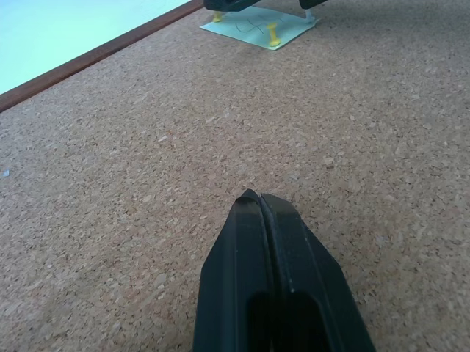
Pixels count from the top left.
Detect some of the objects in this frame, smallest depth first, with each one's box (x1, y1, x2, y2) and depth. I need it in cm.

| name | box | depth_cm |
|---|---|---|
| yellow push pin | [267, 23, 281, 47] | 18.4 |
| white push pin | [306, 9, 315, 23] | 20.0 |
| light blue paper note | [200, 7, 318, 50] | 21.0 |
| yellow push pin | [213, 11, 222, 23] | 22.6 |

